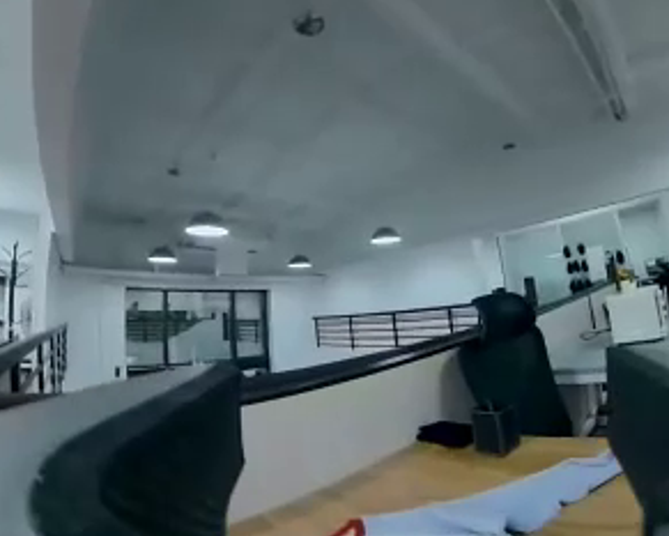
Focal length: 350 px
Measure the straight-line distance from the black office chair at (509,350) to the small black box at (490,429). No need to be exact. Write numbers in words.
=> Forty-seven centimetres
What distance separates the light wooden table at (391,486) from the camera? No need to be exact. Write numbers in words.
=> Seventy-five centimetres
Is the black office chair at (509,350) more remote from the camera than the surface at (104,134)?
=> No
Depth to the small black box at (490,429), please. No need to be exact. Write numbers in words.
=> Seventy-eight centimetres
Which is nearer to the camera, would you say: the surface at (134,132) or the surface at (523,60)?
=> The surface at (523,60)
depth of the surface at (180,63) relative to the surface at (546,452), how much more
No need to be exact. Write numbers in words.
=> Two hundred thirty-eight centimetres
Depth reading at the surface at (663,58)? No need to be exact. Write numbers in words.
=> Two hundred twenty-six centimetres
